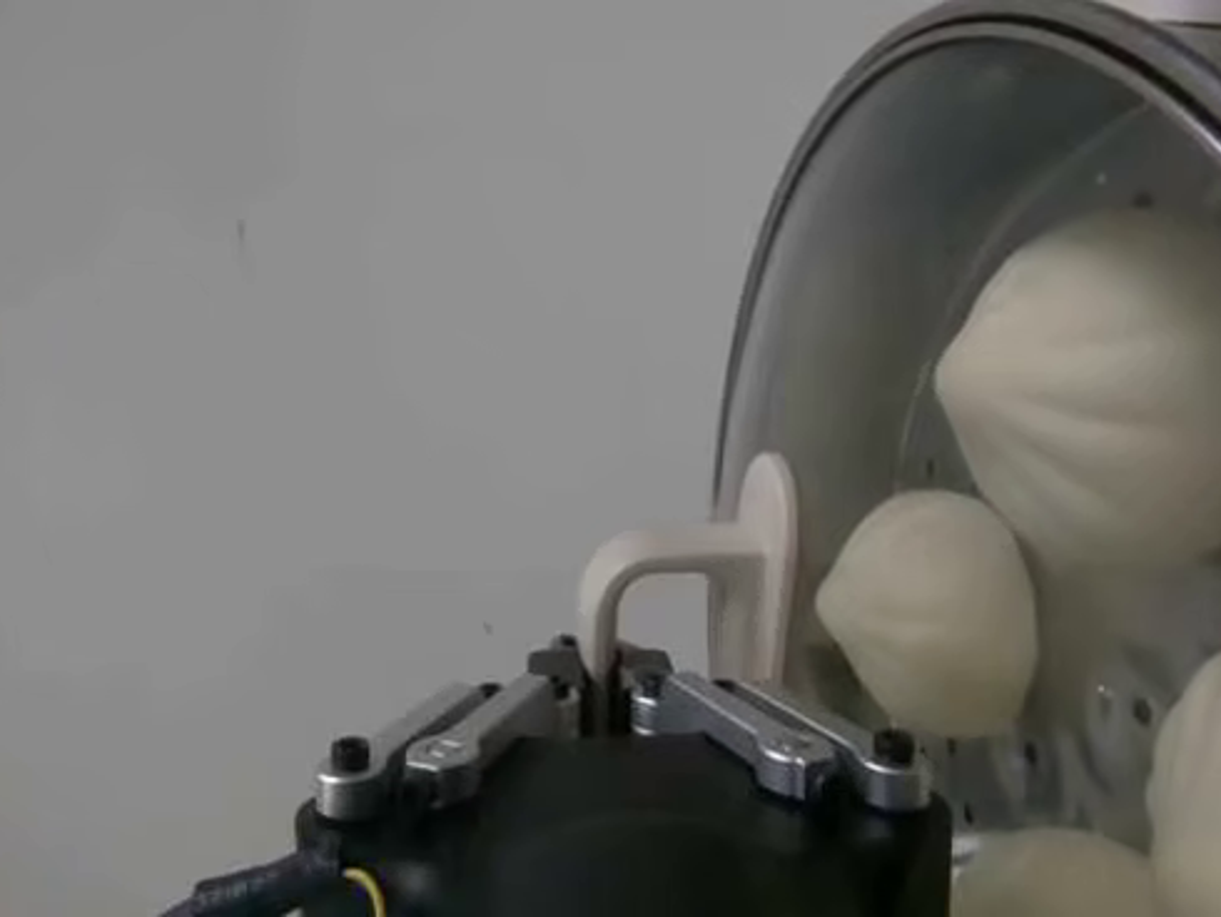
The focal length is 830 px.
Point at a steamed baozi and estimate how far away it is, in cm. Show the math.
Position in the image: (925, 596)
Edges: (874, 512), (1011, 723)
Span in the image = sqrt((1011 - 874)^2 + (723 - 512)^2) = 252 px
Actual span ≈ 7.5 cm
Depth = focal length * actual span / span in the image = 830 * 7.5 / 252 = 24.7 cm
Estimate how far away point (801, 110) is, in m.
0.45
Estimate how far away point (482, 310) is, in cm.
46.7
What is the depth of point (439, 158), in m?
0.45
